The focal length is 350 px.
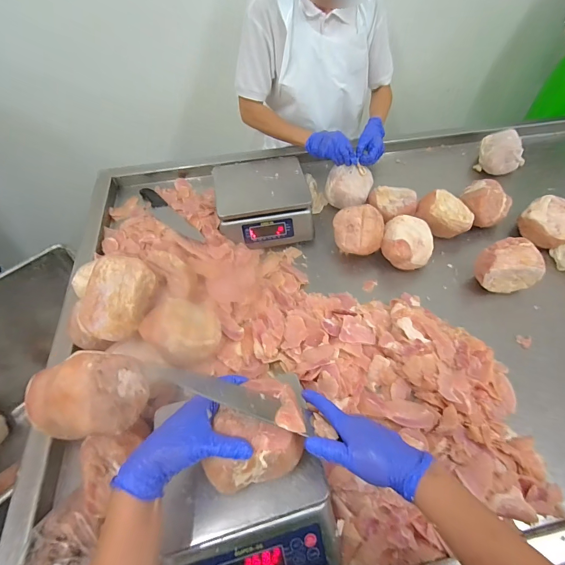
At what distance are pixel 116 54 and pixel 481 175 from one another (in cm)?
157.4

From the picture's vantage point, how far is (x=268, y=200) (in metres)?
0.849

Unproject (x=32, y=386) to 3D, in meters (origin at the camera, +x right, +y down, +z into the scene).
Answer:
(-0.373, 0.155, 0.570)

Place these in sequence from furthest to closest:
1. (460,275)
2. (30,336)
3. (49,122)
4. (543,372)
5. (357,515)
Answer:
(49,122) → (30,336) → (460,275) → (543,372) → (357,515)

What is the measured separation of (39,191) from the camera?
161.4 centimetres

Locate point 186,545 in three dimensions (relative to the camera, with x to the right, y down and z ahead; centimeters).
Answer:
(-11.4, 31.9, 44.9)

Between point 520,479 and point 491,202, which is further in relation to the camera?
point 491,202

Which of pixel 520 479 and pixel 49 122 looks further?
pixel 49 122

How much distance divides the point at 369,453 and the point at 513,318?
53.5cm

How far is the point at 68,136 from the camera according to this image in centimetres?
161.2

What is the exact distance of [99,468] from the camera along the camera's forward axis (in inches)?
21.29

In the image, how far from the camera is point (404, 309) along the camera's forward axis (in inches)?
28.24

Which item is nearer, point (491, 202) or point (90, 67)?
point (491, 202)

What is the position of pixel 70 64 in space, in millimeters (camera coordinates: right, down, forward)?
(-871, -910, 1519)

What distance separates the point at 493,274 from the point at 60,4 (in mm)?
1813

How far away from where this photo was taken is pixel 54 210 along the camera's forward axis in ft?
5.498

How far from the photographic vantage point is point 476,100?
1463 millimetres

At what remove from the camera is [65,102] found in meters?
1.561

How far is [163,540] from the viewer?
45.1 centimetres

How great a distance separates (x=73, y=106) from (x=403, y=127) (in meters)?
1.469

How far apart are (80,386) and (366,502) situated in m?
0.442

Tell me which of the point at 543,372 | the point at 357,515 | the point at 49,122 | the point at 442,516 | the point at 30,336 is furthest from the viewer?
the point at 49,122

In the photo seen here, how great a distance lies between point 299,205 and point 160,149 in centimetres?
125.5
